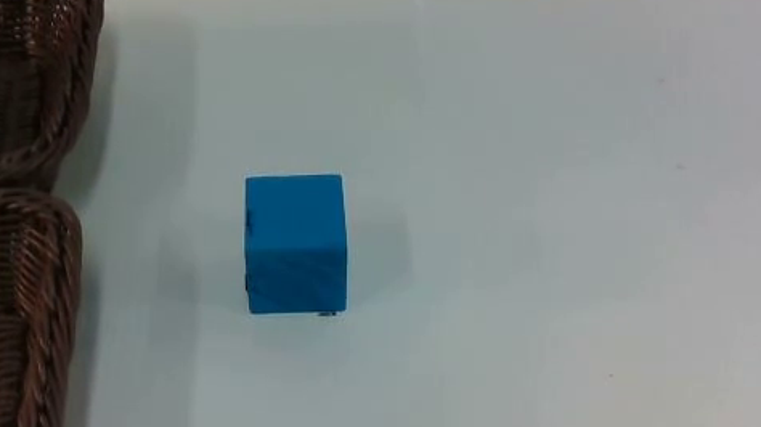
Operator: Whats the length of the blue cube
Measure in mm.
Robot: 67 millimetres
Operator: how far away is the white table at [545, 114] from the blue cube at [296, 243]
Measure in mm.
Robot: 205 millimetres
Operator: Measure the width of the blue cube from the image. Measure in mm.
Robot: 48 millimetres
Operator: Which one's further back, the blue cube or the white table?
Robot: The white table
